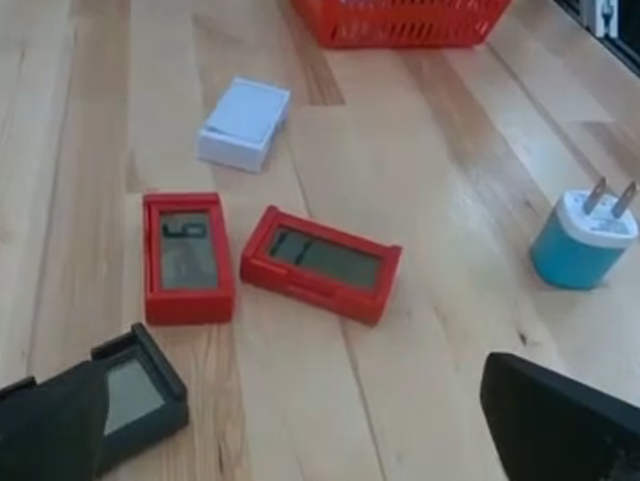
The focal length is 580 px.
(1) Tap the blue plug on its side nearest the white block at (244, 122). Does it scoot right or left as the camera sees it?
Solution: Right.
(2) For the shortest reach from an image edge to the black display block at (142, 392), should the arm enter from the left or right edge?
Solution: Left.
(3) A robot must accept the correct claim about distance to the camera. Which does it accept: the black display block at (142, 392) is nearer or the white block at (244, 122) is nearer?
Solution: The black display block is nearer.
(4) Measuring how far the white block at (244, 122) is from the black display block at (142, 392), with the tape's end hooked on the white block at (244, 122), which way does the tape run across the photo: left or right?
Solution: Left.
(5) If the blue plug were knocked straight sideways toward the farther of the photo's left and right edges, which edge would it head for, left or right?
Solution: Left.
